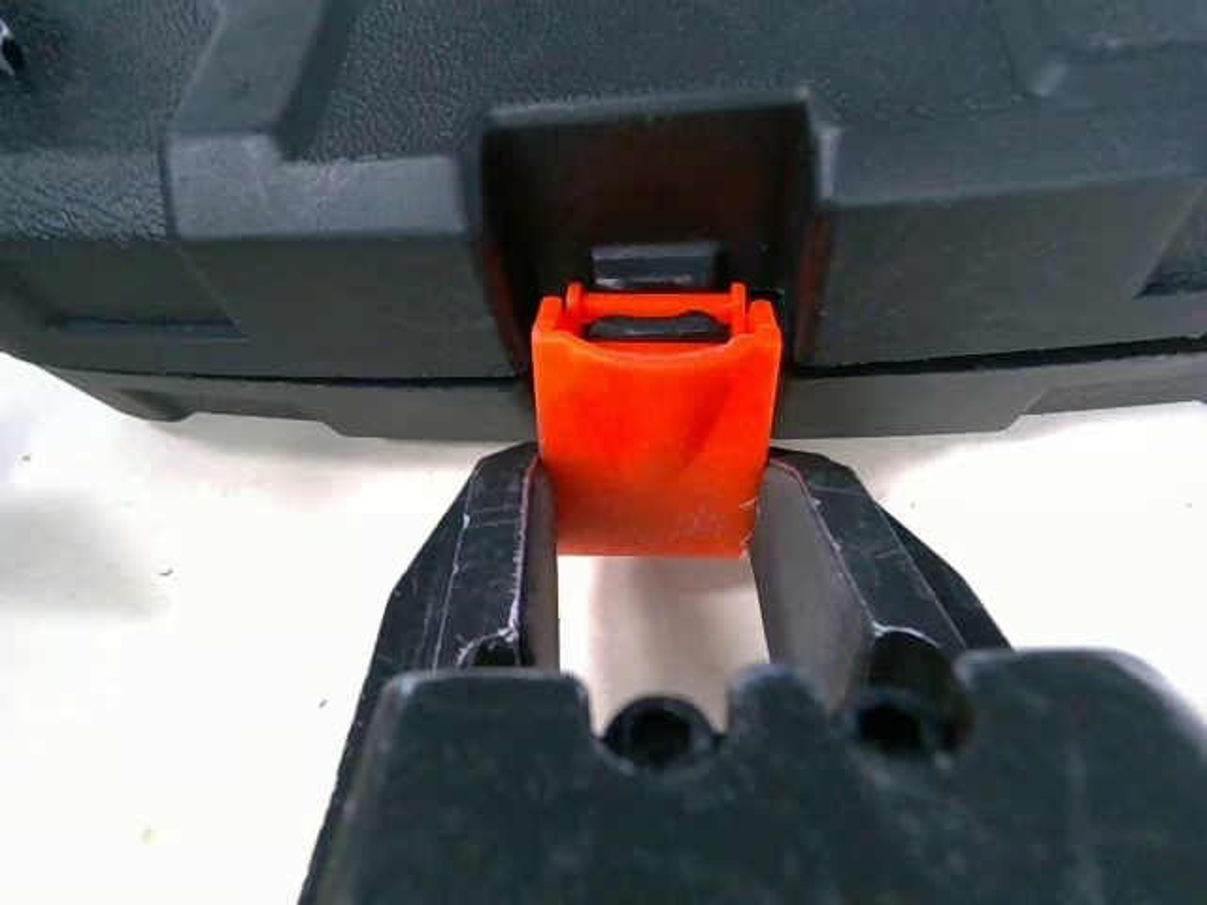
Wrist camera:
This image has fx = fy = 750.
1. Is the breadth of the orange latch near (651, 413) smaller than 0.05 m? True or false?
True
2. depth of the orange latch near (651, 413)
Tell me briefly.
0.089 m, roughly.
